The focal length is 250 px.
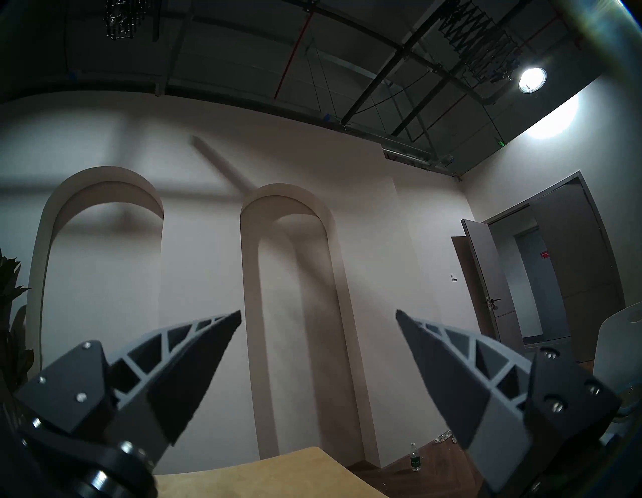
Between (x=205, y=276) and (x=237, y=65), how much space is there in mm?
3336

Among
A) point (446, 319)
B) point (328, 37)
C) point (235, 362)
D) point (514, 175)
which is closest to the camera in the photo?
point (235, 362)

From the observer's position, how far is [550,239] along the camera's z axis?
260.0cm

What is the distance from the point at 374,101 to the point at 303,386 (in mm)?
4226

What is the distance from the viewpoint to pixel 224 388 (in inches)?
50.90

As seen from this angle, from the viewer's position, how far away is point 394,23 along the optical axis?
285.4 cm

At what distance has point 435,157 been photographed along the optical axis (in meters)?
3.581

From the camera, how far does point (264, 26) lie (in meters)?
2.890

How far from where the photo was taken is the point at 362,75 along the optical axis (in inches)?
156.38

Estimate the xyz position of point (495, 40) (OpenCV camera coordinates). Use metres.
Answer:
(1.006, -1.184, 1.046)

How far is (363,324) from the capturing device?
6.010 feet

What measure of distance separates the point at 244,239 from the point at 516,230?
5.440m

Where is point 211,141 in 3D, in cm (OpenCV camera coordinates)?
(-84.1, -85.5, 184.7)

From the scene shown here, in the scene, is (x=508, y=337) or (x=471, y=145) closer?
(x=508, y=337)

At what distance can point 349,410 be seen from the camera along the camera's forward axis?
1730 millimetres

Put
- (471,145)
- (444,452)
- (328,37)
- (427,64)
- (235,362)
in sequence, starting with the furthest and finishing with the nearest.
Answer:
(471,145), (328,37), (427,64), (444,452), (235,362)

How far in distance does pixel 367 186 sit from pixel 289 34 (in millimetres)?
2686

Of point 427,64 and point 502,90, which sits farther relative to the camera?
point 502,90

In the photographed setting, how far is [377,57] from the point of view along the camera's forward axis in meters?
3.645

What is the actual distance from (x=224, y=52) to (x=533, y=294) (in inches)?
269.19

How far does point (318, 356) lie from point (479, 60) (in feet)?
7.269

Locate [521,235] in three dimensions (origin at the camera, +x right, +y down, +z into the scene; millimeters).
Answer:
(4176, -288, 4494)

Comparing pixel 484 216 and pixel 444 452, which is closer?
pixel 444 452
